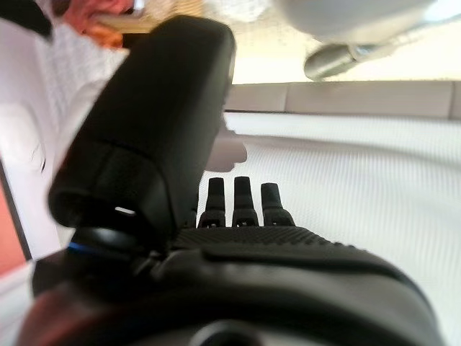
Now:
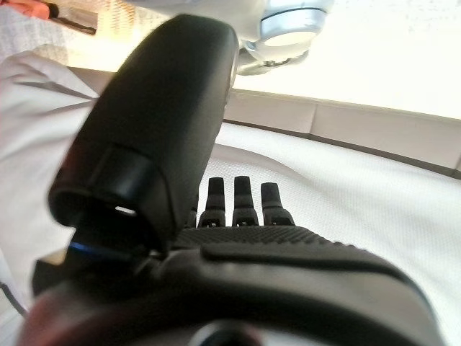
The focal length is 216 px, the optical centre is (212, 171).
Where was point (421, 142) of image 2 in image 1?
out of view
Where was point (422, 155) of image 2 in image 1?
out of view
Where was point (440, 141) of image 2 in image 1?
out of view
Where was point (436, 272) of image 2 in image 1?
out of view
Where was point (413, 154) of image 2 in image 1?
out of view
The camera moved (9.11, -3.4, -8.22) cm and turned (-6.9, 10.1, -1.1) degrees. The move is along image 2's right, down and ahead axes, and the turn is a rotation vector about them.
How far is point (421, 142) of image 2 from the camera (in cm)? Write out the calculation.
In image 1: out of view, so can't triangulate
Depth by eye ≈ 40.3 cm
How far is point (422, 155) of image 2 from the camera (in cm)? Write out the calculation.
In image 1: out of view, so can't triangulate
Depth by eye ≈ 39.9 cm
